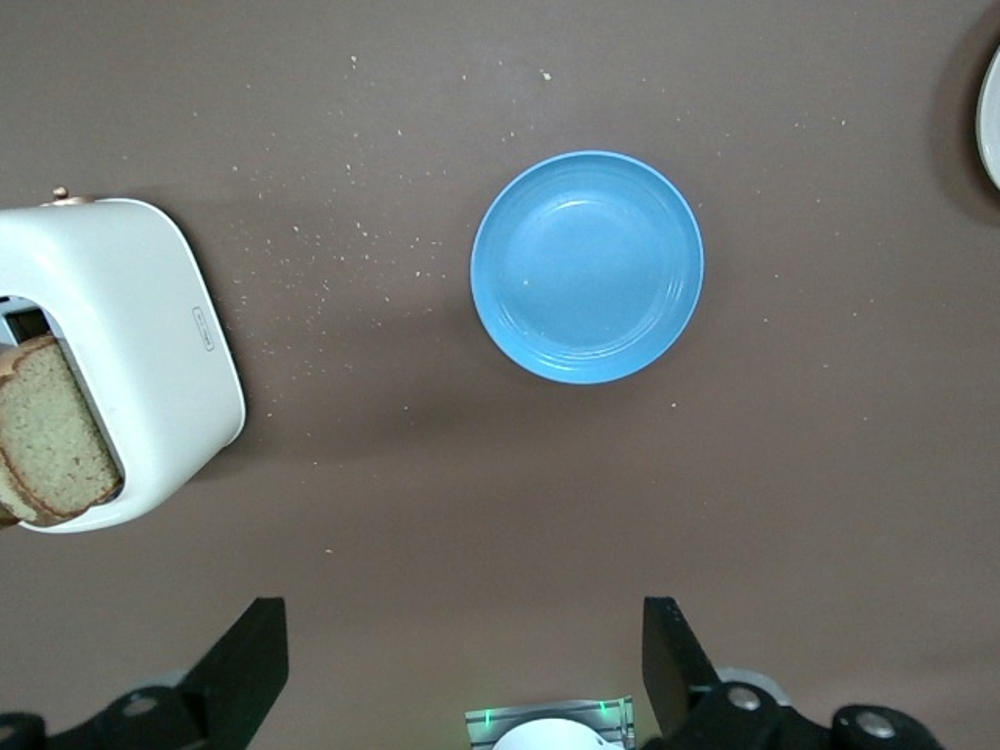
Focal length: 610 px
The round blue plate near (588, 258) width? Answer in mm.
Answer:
About 196 millimeters.
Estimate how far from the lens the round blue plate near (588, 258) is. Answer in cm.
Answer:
52.7 centimeters from the camera.
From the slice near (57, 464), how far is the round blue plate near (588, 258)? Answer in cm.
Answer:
41.4 centimeters
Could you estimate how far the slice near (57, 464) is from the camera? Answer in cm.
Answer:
About 37.1 centimeters from the camera.
